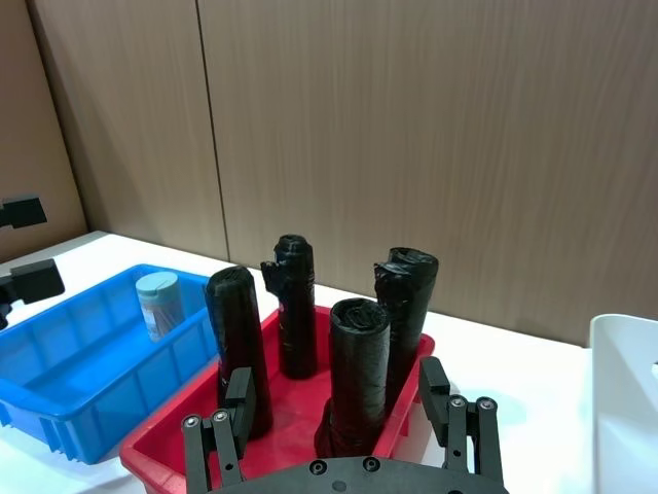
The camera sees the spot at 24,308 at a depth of 0.61m.
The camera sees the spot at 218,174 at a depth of 0.68m.
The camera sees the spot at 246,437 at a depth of 0.14m.
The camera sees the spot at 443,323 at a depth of 0.56m.
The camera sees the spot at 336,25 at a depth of 0.50m.
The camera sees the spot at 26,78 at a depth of 0.76m.
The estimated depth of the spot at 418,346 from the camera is 0.39m.
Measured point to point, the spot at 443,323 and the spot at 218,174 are 0.43m apart.
